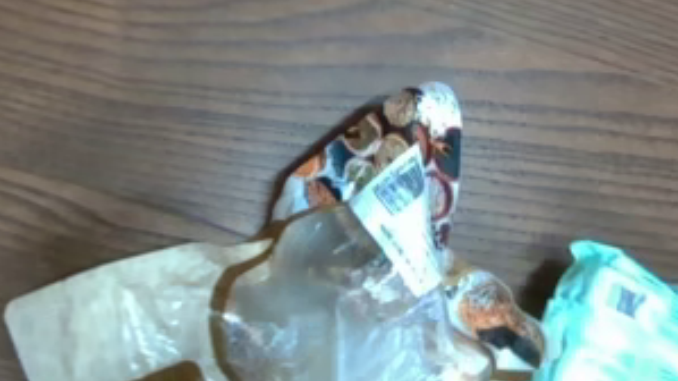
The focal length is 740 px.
Which has the lower depth value, the point at (527, 30) or the point at (388, 196)? The point at (388, 196).
Let me know the depth of the point at (552, 37). 36.5 centimeters.
What is the Euclidean distance between the point at (205, 189) and the point at (236, 23)? 7.7 centimeters.
Please report the distance between the lens and the point at (236, 23). 33.6 centimeters.
From the viewpoint of this shot, is the point at (205, 298) under 15 centimeters away? Answer yes or no. No.
The point at (205, 189) is how far from the camera? 32.9 centimeters.
depth of the point at (150, 146) 32.6 centimeters.
